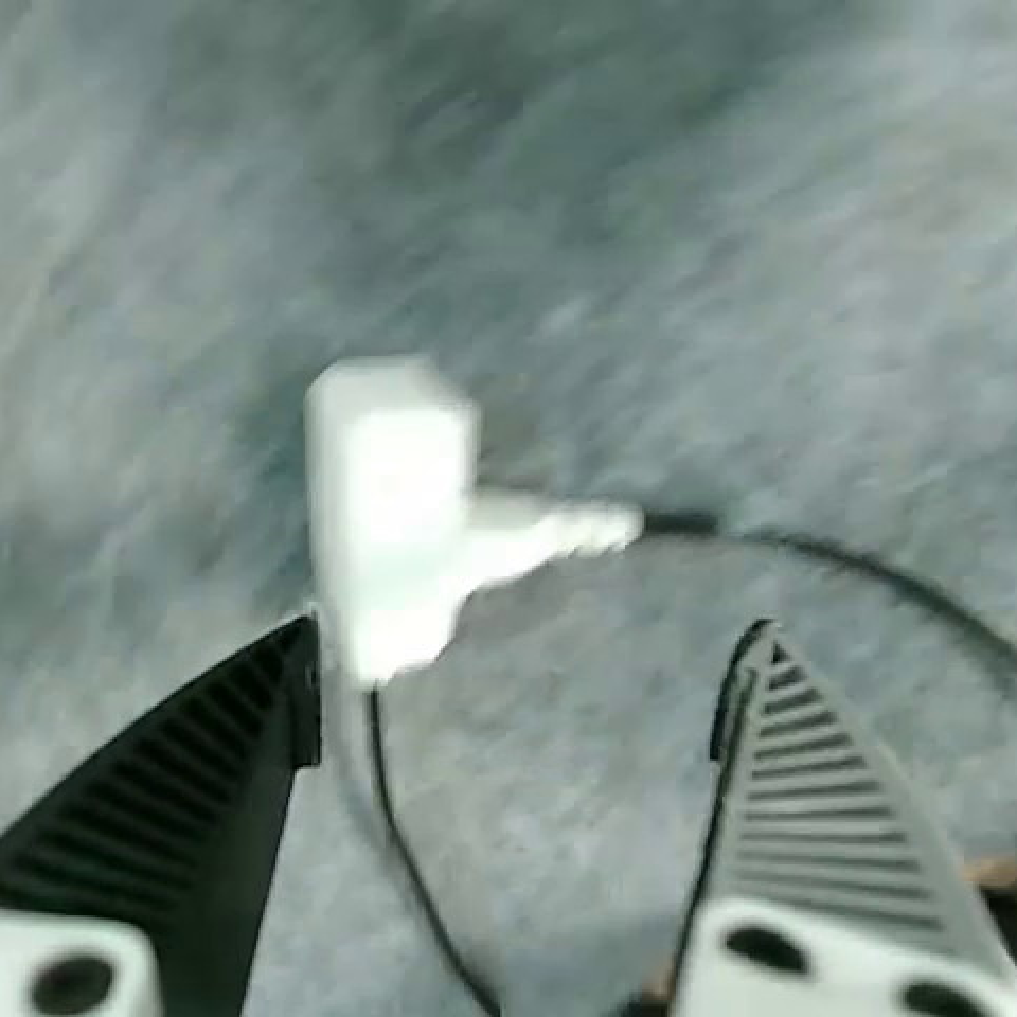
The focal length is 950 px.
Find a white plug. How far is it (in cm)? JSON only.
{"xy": [405, 541], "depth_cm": 16.7}
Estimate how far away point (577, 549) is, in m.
0.191
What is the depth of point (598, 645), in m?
0.202
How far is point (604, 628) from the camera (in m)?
0.200
